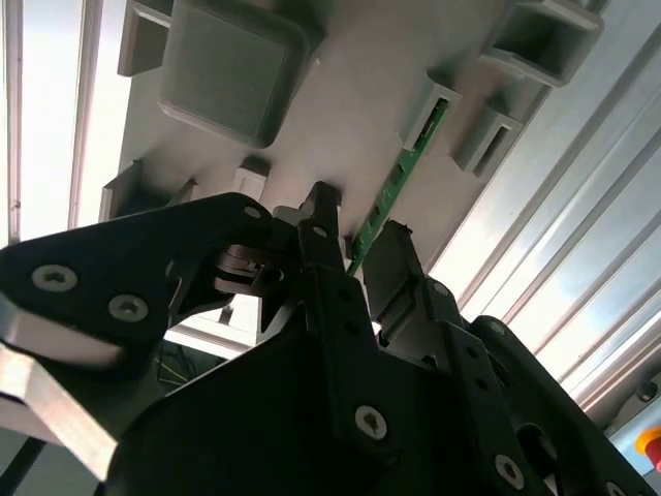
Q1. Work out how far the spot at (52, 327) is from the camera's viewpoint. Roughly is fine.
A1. 6 centimetres

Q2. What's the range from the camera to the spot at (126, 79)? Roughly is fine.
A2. 23 centimetres

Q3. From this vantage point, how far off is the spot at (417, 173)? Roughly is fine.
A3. 25 centimetres

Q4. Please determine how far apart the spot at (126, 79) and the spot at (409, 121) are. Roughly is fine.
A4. 16 centimetres

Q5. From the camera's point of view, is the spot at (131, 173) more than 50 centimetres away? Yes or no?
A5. No

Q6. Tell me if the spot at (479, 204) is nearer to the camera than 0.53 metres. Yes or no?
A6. Yes

